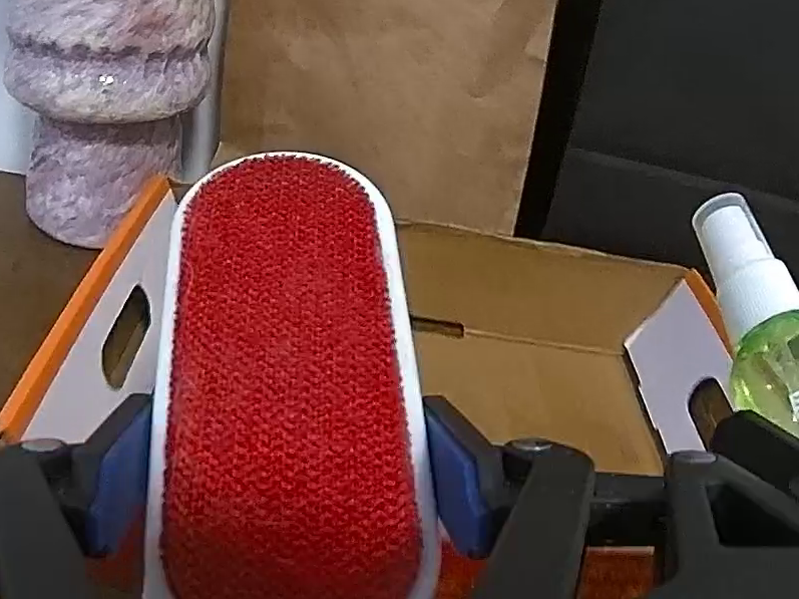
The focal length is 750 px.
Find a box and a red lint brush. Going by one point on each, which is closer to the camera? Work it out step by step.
Box: at (591, 352), depth ~ 43.9 cm
Red lint brush: at (291, 488), depth ~ 12.4 cm
Compare the depths: 12.4 < 43.9
Closer to the camera: red lint brush
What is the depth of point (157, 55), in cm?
41.8
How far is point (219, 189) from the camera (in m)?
0.17
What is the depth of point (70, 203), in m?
0.46
